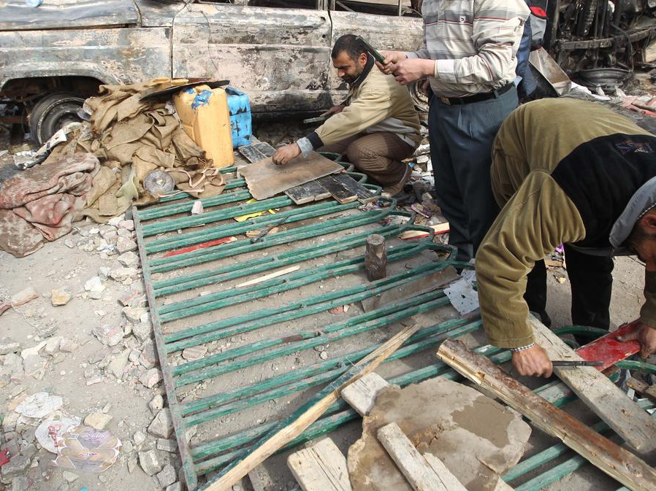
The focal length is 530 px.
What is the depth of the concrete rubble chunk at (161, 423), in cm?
205.9
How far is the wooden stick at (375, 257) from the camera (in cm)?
281.1
